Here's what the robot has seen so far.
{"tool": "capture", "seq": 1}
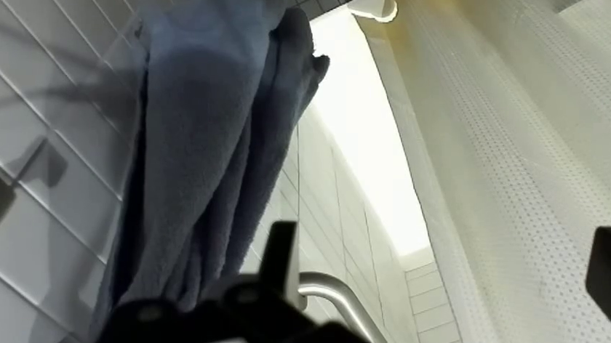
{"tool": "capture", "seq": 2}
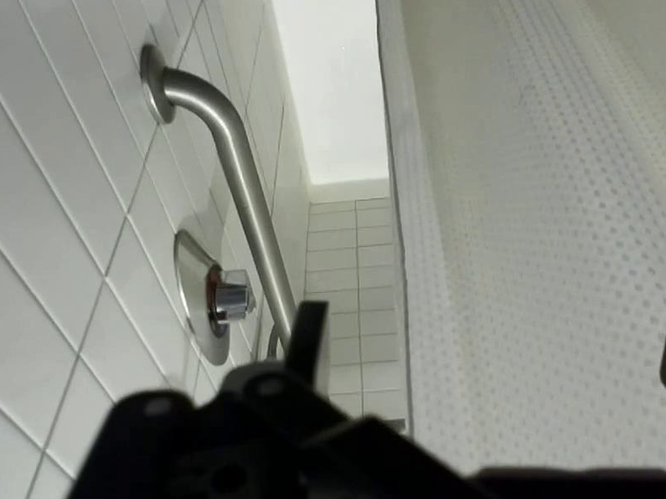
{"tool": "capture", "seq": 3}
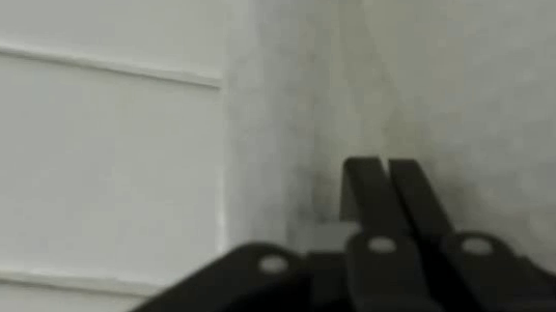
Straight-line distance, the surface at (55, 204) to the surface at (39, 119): 3.1 cm.
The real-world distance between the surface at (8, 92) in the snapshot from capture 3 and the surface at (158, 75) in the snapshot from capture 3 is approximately 5.0 cm.
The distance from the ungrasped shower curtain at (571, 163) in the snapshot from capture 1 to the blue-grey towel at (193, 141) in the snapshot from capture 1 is 50.2 cm.
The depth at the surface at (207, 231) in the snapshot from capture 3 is 23.8 cm.
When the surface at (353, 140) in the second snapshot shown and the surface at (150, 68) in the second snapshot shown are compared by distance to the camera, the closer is the surface at (150, 68) in the second snapshot shown.
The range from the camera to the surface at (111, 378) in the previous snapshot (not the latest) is 51.9 cm.
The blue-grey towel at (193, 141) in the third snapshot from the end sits 48.3 cm from the camera.
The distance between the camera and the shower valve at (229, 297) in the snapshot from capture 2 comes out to 75.6 cm.
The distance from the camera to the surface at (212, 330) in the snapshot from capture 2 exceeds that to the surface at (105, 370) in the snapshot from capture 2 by 24.8 cm.
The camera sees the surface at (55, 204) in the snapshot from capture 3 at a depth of 23.0 cm.
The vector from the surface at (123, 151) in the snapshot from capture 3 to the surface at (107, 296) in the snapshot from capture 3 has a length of 4.8 cm.
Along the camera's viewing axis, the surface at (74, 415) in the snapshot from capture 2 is 45.8 cm out.
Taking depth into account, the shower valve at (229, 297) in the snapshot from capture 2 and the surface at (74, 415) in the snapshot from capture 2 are 31.0 cm apart.
